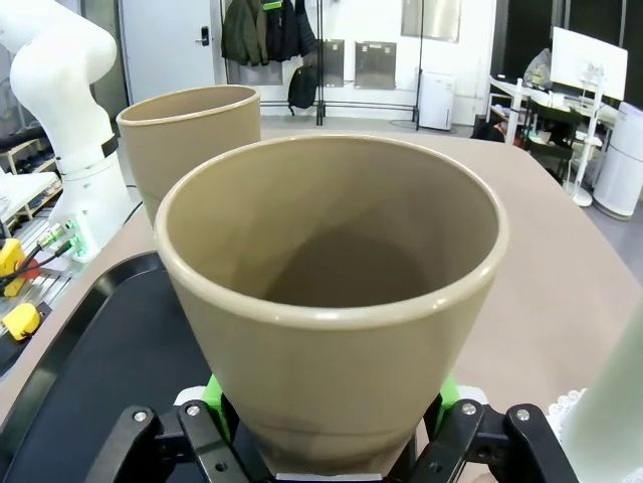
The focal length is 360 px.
pixel [159, 13] camera range: 2.93 meters
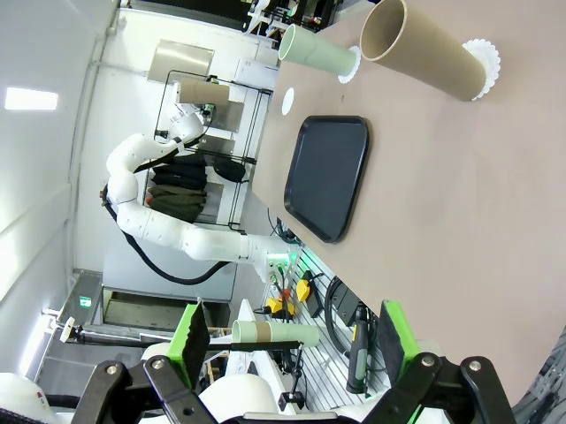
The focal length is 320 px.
pixel [447, 269] camera range: 0.37 meters
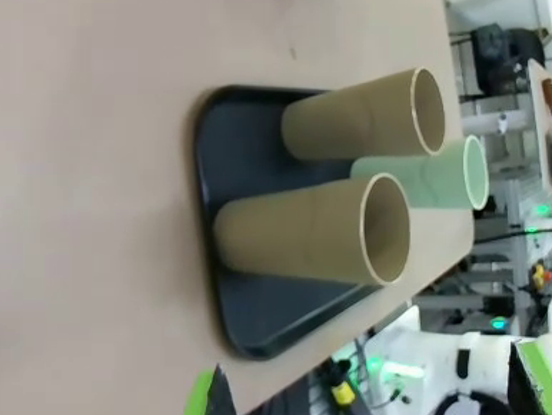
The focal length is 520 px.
pixel [162, 120] camera range: 0.43 meters
